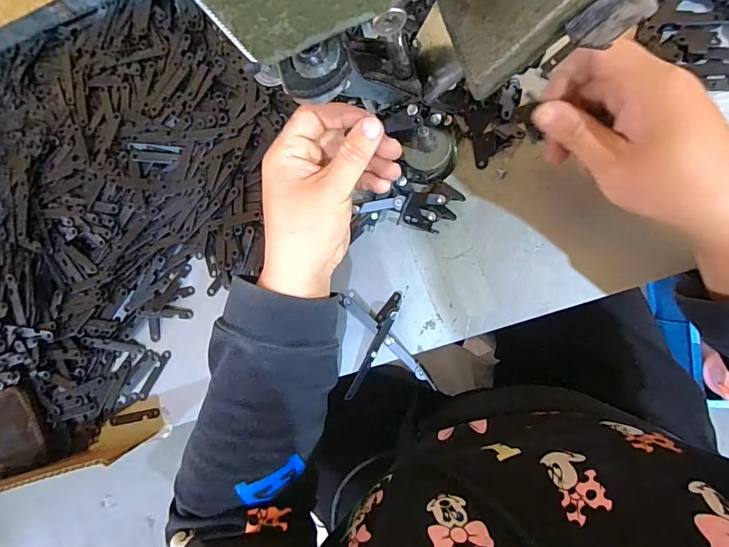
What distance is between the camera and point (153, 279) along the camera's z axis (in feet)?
1.295

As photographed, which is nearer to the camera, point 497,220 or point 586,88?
point 586,88

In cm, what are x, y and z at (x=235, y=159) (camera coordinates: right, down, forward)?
(-10.9, -9.7, 36.9)

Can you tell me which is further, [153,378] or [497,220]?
[153,378]

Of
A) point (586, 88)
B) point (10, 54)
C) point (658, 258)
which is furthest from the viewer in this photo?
point (10, 54)

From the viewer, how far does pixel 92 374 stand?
0.408 m

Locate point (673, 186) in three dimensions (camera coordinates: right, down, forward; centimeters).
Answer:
(15.8, -4.4, 20.6)

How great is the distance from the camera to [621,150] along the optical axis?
0.717 ft

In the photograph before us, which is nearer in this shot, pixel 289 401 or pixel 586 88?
pixel 586 88

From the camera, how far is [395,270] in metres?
0.344

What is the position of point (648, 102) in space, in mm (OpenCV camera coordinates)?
(143, -85, 203)

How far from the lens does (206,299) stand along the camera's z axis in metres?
0.386

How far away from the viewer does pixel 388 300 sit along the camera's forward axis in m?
0.345

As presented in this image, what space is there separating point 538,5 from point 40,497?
192.9 centimetres

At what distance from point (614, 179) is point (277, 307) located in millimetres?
220

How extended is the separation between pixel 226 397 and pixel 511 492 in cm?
20.9

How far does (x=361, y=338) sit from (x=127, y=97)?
30.2 centimetres

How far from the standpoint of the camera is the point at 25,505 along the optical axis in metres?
1.458

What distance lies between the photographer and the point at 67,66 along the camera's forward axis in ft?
1.327

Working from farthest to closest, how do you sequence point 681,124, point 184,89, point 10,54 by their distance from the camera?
1. point 10,54
2. point 184,89
3. point 681,124

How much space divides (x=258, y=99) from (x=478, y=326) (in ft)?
0.866

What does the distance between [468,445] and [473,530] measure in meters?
0.095

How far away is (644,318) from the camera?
1.413 ft
